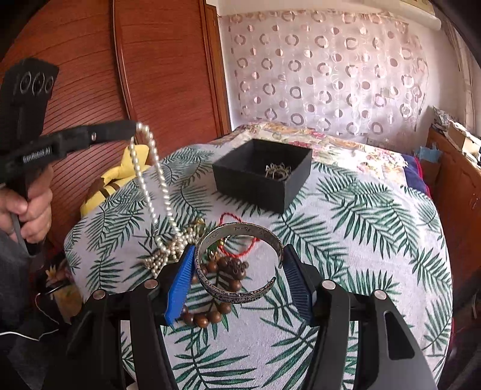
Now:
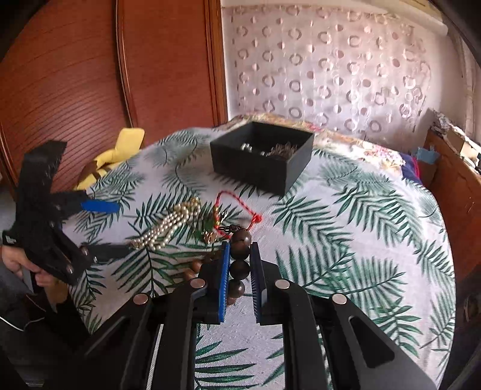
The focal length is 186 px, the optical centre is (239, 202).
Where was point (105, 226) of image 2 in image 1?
[117, 245]
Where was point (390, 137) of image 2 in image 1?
[392, 138]
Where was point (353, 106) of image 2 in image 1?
[354, 109]
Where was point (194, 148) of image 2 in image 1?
[198, 166]
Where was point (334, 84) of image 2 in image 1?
[334, 88]
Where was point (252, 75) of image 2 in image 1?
[252, 84]
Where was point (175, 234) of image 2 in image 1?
hidden
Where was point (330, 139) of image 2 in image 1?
[332, 145]
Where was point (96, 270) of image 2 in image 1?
[111, 287]
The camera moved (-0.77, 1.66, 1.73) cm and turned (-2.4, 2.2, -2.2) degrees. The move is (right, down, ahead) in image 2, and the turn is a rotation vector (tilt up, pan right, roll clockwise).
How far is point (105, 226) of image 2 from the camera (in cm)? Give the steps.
Same point in image 1: (117, 245)
Lens distortion: too large to triangulate
Depth ≈ 22.7 cm
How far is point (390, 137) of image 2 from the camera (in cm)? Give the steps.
Same point in image 1: (392, 138)
Lens distortion: too large to triangulate
Depth ≈ 140.9 cm
